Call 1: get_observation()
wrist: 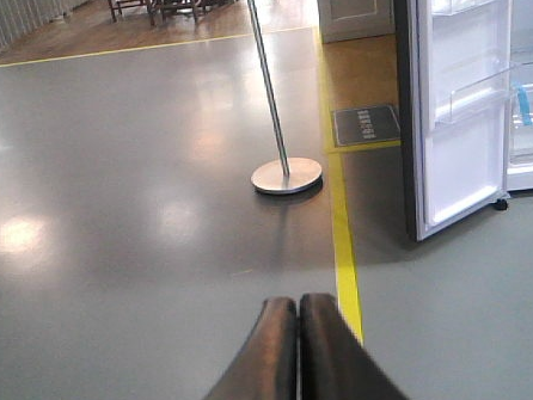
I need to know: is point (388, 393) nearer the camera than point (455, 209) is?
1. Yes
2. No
1
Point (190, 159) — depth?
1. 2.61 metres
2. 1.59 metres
1
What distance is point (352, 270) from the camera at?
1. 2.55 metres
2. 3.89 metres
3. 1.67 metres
3
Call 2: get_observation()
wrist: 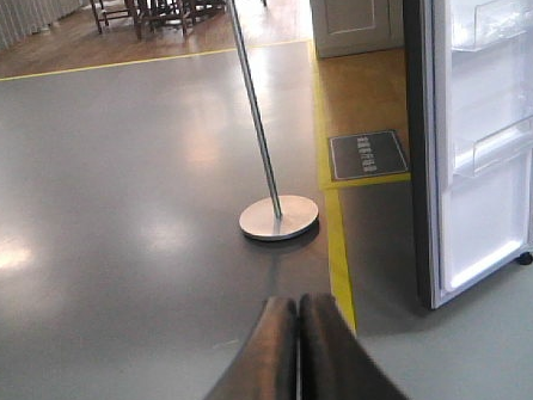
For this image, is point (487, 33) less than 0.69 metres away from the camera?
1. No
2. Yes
1
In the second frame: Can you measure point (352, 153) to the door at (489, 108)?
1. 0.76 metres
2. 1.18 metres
2
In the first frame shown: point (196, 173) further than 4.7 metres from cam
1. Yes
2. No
2
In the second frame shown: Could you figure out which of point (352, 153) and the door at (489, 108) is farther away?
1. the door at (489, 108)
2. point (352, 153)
2
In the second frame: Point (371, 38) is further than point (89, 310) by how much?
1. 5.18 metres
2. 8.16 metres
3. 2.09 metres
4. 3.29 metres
3
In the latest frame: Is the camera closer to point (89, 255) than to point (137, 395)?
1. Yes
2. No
2
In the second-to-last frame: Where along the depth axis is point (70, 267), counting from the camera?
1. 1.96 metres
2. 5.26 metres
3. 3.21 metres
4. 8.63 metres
1
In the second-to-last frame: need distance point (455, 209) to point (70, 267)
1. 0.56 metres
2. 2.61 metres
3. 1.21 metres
3
